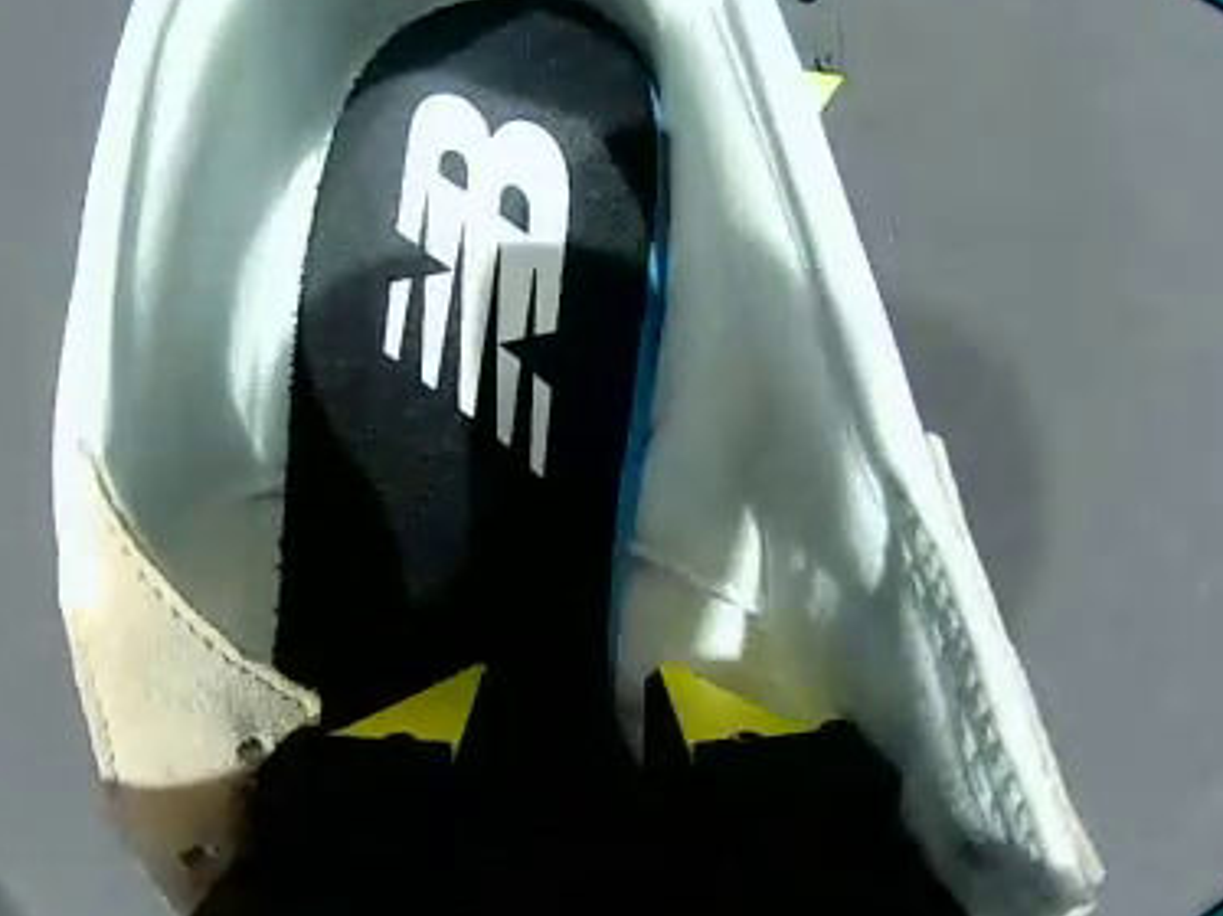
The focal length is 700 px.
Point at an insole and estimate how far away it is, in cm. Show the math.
Pixel: (475, 296)
Edges: (289, 475), (625, 488)
Size in pixels = sqrt((625 - 289)^2 + (488 - 475)^2) = 336 px
Physical size: about 5.6 cm
Distance = focal length * physical size / size in pixels = 700 * 5.6 / 336 = 11.7 cm
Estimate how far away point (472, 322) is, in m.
0.11
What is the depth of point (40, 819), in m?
0.14
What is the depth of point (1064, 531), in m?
0.15
